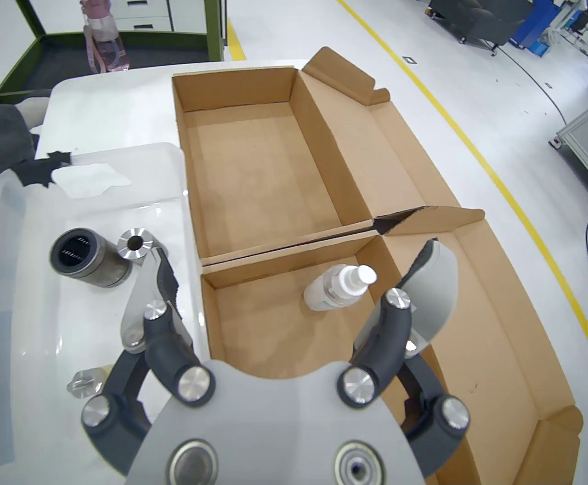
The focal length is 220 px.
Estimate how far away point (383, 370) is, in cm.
6.5
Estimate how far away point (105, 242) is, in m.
0.232
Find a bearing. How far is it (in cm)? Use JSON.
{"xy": [88, 260], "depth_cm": 21.2}
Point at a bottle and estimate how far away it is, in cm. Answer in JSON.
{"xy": [340, 286], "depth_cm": 18.8}
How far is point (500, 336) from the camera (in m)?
0.301
